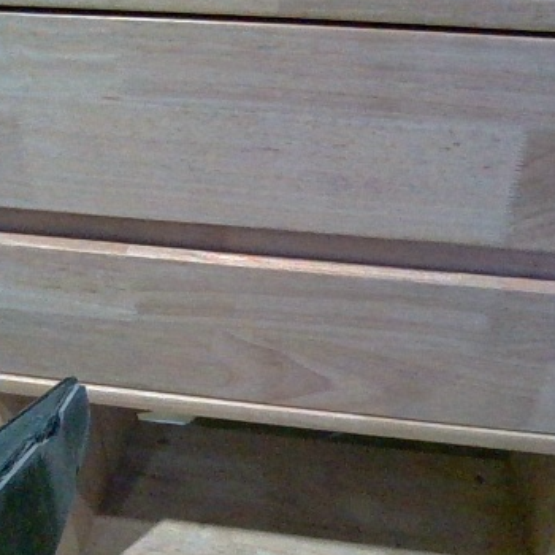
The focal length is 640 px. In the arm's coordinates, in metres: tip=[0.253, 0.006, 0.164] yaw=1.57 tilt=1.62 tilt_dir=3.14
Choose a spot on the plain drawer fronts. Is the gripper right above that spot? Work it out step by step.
Plain drawer fronts: pixel (330, 137)
Spot straight below the gripper: below the picture
Gap right in the picture ≈ 0.023 m
Gap up in the picture ≈ 0.284 m
Picture right, in the arm's axes = (cos(yaw), sin(yaw)) = (cos(1.57), sin(1.57)) = (0.001, 1.000)
Picture up, in the arm's axes = (-sin(yaw), cos(yaw)) = (-1.000, 0.001)
Move = gap right × picture right + gap up × picture up = 0.023 × (0.001, 1.000) + 0.284 × (-1.000, 0.001) = (-0.284, 0.023) m
New position = tip + move = (0.253, 0.006) + (-0.284, 0.023) = (-0.031, 0.029) m
Length of the move = √((-0.284)² + 0.023²) = 0.285 m
Lined up (within 0.02 m)? 0.285 ≥ 0.02, so no
